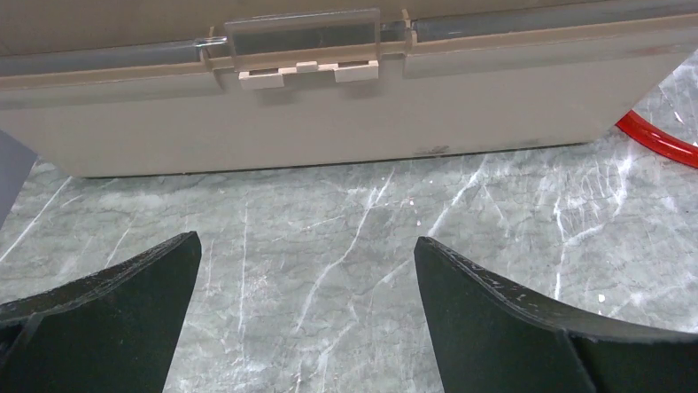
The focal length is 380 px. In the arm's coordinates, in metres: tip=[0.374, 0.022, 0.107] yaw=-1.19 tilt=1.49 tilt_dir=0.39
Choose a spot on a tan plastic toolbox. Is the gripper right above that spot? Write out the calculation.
Tan plastic toolbox: pixel (301, 125)
Going straight down, the gripper lands at: (325, 318)
Error right in the image: about -0.011 m
Error up in the image: about 0.100 m
Image right, in the arm's axes = (cos(yaw), sin(yaw)) = (cos(-1.19), sin(-1.19)) = (0.372, -0.928)
Image up, in the arm's axes = (-sin(yaw), cos(yaw)) = (0.928, 0.372)
Move = error right * image right + error up * image up = -0.011 * (0.372, -0.928) + 0.100 * (0.928, 0.372) = (0.089, 0.047) m
Target = tip + move = (0.374, 0.022) + (0.089, 0.047) = (0.463, 0.069) m
Length of the move = sqrt(0.089^2 + 0.047^2) = 0.101 m
Lined up (within 0.02 m)? 0.101 >= 0.02, so no
